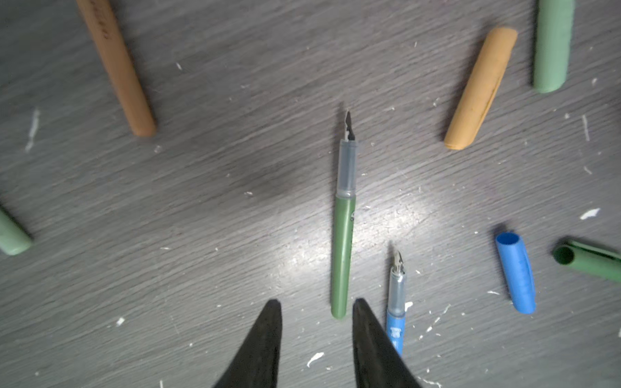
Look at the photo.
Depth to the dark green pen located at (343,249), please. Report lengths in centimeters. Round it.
Looks like 14 cm.
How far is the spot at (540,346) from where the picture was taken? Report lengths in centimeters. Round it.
19 cm from the camera.
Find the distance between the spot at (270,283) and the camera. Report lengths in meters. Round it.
Somewhere near 0.16 m.
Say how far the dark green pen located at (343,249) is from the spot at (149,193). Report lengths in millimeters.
Approximately 117 mm.
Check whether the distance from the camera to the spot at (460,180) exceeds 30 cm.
nope
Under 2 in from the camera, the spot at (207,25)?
nope
